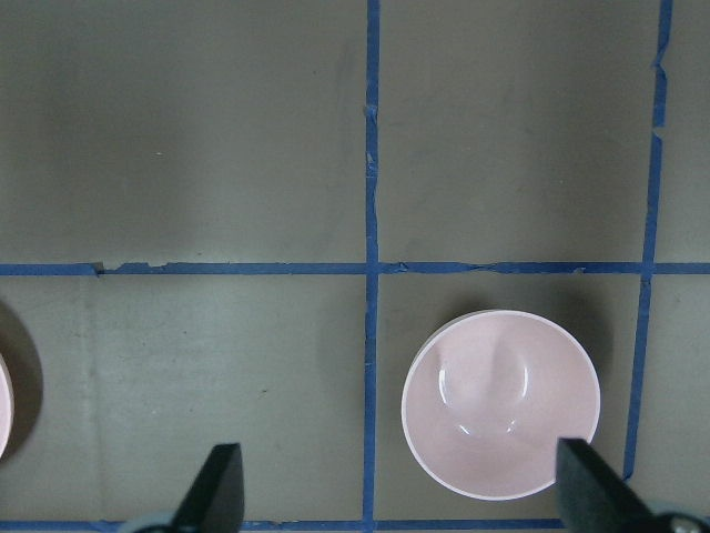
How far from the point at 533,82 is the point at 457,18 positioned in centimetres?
8.0

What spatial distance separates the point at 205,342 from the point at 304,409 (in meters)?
0.104

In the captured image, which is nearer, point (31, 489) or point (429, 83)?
point (429, 83)

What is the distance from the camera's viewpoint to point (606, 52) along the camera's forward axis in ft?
1.352

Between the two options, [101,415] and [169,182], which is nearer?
[169,182]

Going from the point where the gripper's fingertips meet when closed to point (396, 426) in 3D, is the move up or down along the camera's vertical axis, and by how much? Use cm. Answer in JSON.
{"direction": "down", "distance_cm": 8.7}

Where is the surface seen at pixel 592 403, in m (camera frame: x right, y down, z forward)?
(0.178, 0.108, 0.394)

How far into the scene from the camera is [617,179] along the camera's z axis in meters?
0.427

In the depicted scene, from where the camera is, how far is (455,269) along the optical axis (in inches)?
17.24

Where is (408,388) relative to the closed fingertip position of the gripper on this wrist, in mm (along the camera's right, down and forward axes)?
(27, 40, 250)

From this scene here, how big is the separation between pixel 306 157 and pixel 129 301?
195 millimetres

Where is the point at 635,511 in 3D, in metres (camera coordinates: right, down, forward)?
(0.059, 0.054, 0.110)

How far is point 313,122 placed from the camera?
418 mm

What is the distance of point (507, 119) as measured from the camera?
1.375 feet

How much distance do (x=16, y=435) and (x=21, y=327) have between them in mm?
101

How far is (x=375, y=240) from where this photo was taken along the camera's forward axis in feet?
1.420

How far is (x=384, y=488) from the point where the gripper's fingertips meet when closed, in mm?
340

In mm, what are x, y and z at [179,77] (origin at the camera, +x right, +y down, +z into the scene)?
(-147, -149, 412)

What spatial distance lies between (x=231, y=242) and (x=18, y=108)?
20.2cm

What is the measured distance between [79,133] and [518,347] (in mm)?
406

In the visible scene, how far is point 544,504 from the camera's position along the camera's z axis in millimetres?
473

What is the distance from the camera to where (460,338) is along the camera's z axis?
0.440 meters

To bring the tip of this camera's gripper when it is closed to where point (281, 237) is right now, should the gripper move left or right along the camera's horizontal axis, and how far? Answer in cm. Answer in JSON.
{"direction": "left", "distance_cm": 7.8}

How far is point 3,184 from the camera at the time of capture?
422 mm

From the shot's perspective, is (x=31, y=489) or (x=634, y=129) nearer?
(x=634, y=129)
